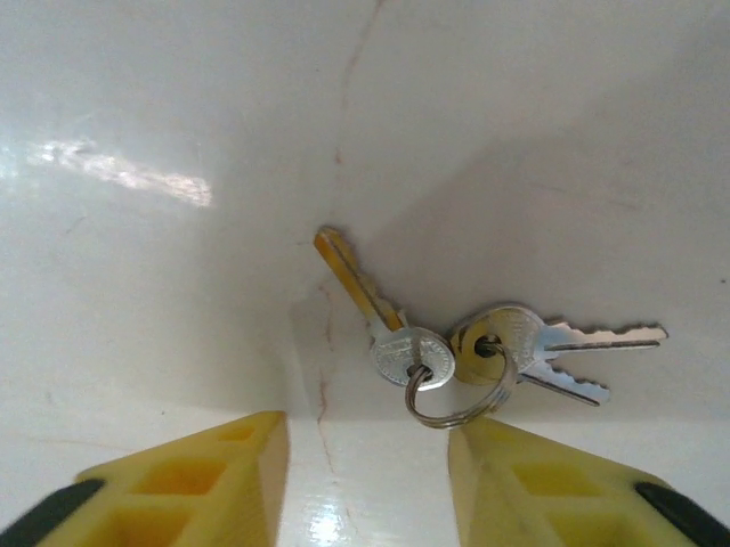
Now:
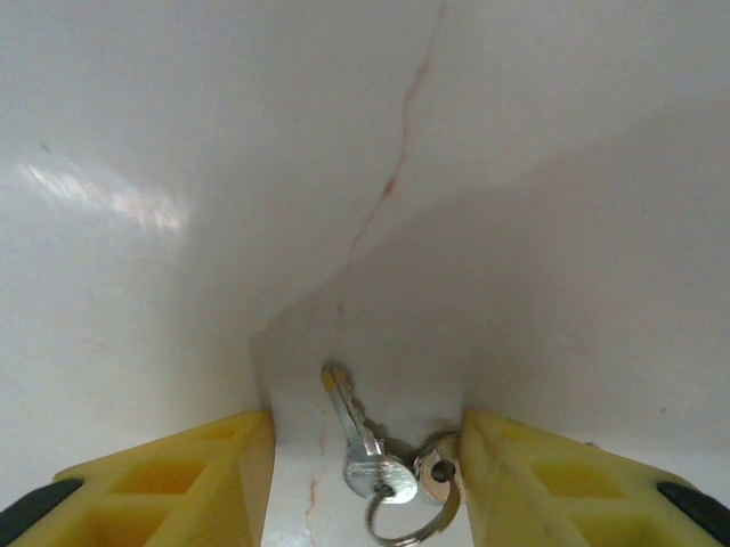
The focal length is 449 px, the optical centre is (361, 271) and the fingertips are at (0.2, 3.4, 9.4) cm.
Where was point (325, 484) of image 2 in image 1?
[337, 383]
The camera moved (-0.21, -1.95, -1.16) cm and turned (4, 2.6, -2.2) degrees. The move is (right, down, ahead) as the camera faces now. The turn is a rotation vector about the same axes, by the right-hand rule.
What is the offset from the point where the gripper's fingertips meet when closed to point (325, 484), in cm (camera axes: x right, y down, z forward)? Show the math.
Match in image 1: (337, 383)
Lens distortion: small
Corrected for the turn = (337, 383) rotated by (-4, -2.6, 2.2) degrees = (311, 416)
Shift in y = 416 - 484 = -68 px
Pixels from centre = 416 - 271 = 145 px
Depth = (focal length * move down - pixels from centre * move ahead) / shift = (449 * (-1.95) - 145 * (-1.16)) / (-68) = (-875.55 - (-168.2)) / (-68) = -707.35 / (-68) = 10.4 cm
Right of the camera = (x - centre x) * depth / focal length = (325 - 361) * 10.4 / 449 = -0.8 cm
Down from the camera = (y - centre y) * depth / focal length = (484 - 271) * 10.4 / 449 = 4.9 cm
Offset = (right, down, depth) - fingertips = (-0.8, 4.9, 10.4) - (0.2, 3.4, 9.4) = (-1.0, 1.5, 1.0) cm
Would the fingertips close on that exact spot? no
